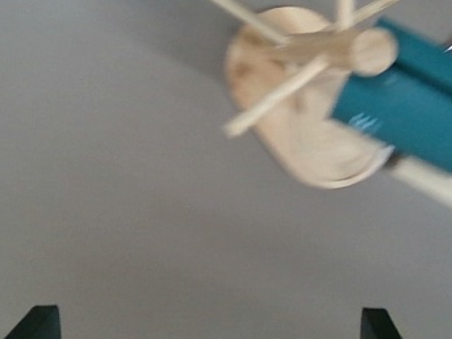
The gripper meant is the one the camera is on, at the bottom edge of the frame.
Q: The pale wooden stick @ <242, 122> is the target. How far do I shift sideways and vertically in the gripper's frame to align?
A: Right: 1.0cm, then up: 6.3cm
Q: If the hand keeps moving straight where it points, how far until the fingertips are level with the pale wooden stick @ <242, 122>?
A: ~13.6cm
